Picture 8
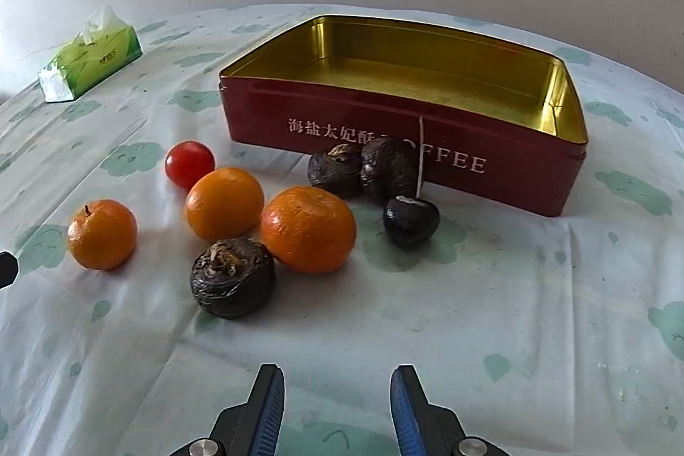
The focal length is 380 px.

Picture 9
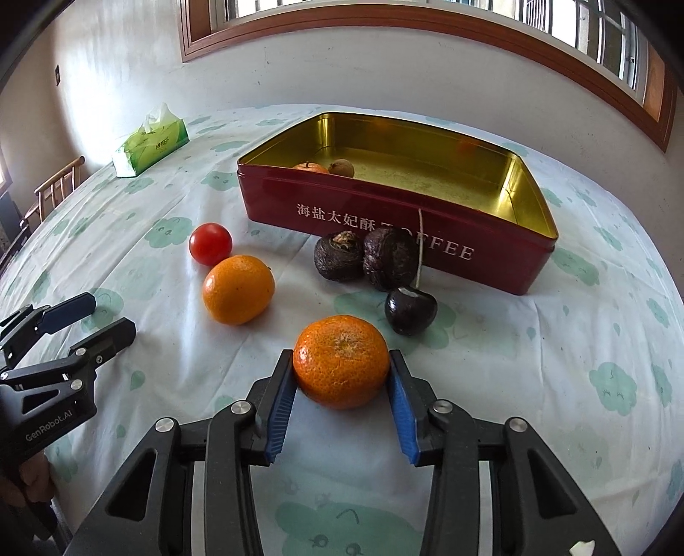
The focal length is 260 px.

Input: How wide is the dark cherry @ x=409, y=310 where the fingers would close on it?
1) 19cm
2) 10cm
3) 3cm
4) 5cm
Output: 3
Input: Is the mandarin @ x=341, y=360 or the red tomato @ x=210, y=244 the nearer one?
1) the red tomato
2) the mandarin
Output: 2
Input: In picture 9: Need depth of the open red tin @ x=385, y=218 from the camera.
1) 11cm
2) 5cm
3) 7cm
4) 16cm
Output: 4
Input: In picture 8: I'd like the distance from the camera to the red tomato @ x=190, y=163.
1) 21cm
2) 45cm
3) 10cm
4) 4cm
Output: 1
